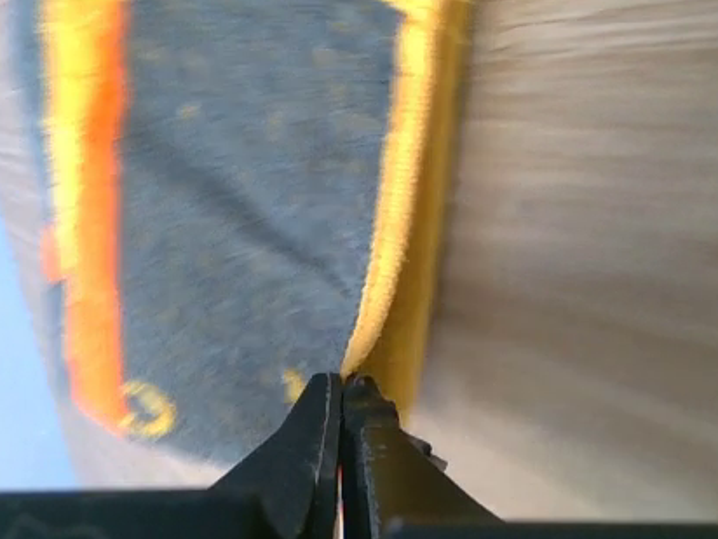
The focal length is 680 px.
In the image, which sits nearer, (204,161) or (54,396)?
(204,161)

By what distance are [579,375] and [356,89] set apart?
2.79 inches

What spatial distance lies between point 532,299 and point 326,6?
0.070 meters

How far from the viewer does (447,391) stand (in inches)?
6.25

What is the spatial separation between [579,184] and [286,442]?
0.212 ft

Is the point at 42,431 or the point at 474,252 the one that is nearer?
the point at 474,252

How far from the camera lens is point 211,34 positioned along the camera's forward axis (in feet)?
0.521

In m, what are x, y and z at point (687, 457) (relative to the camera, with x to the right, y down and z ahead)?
(0.055, 0.032, 0.113)

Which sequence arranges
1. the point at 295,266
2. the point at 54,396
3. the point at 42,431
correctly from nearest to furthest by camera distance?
the point at 295,266 → the point at 54,396 → the point at 42,431

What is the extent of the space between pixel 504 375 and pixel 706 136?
6.4cm

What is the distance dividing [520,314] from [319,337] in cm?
4.8

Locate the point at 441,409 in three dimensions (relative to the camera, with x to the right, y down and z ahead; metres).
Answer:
(0.020, 0.033, 0.162)

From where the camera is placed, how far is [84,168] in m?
0.185

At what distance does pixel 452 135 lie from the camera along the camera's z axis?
13.6cm

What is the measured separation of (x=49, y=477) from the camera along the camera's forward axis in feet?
2.181

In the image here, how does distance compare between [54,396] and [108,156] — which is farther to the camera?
[54,396]

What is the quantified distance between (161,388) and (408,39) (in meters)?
0.115

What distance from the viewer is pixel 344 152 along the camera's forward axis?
14.5 cm

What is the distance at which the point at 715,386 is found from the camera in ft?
0.348

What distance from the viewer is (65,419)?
577 millimetres

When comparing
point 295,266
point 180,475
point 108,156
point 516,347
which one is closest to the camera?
point 516,347

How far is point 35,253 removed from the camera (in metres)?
0.472

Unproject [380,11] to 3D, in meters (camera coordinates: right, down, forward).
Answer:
(0.004, -0.048, 0.129)
